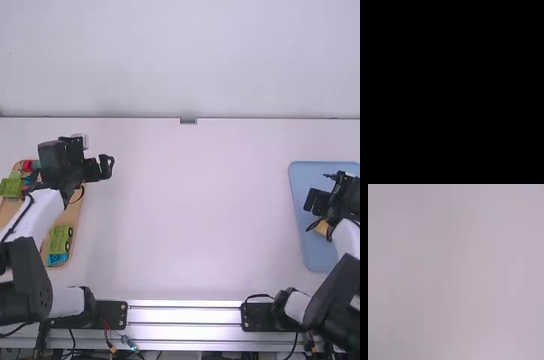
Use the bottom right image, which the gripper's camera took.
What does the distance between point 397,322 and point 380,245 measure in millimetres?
92

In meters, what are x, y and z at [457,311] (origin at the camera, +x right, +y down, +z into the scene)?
(0.002, 0.046, 0.262)

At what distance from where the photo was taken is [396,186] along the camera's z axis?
0.993ft

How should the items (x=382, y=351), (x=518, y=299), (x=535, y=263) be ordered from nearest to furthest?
(x=382, y=351), (x=518, y=299), (x=535, y=263)

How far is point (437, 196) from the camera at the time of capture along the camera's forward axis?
1.042 ft

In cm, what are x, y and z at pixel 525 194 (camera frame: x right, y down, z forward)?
(11.6, -12.9, 37.6)

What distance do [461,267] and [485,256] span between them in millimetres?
40

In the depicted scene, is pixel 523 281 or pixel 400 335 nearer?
pixel 400 335

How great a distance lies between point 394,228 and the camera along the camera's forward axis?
10.94 inches

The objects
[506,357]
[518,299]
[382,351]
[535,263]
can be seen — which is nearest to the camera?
[382,351]

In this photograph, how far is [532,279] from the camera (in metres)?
0.312

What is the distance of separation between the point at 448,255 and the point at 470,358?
127 mm

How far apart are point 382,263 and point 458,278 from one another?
0.092m

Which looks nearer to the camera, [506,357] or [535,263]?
[506,357]

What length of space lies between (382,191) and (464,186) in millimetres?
122

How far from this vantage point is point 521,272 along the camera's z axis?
311 millimetres

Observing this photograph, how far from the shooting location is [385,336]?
0.747 ft

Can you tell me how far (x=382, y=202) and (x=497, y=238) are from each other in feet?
0.526

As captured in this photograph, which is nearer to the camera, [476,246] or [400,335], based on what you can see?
[400,335]

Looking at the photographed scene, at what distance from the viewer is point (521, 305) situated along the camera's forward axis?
0.954 feet

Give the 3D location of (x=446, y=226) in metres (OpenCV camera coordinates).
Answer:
(-0.013, -0.060, 0.302)

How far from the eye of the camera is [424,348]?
235mm

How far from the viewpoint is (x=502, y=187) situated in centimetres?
36.6
